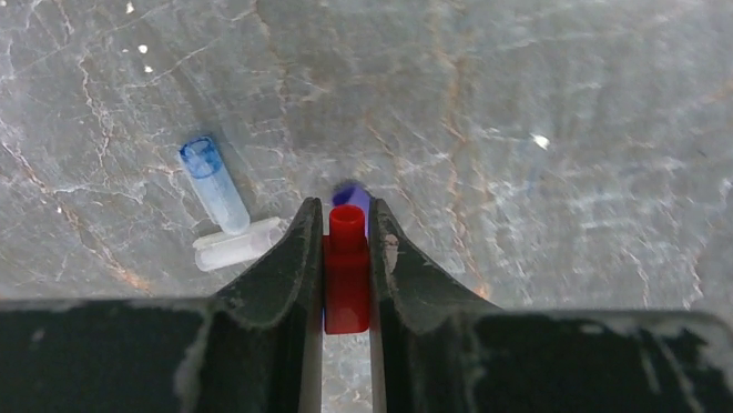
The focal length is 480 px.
Find the depth of the purple cap @ column 352, row 193. Answer in a sentence. The camera's distance to the purple cap @ column 352, row 193 comes out to 0.177 m.
Lateral shift needed to align the end effector with the purple cap @ column 352, row 193? Answer in a sentence. Measured sideways from the fingers, the position of the purple cap @ column 352, row 193 is 0.001 m right.
Is the fingertip distance to the red cap @ column 345, row 243 shorter than 0.015 m? no
